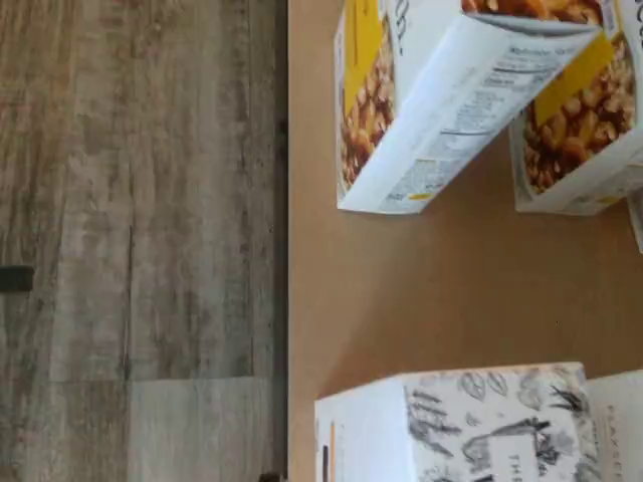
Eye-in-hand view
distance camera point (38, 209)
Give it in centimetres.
approx. 43.6 cm
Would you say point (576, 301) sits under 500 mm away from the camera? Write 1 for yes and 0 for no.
1
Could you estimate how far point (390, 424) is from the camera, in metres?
approx. 0.204 m
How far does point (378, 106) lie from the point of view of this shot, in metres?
approx. 0.302 m
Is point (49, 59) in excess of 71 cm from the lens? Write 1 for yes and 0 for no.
0
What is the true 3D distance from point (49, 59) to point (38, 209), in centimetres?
approx. 12.3 cm
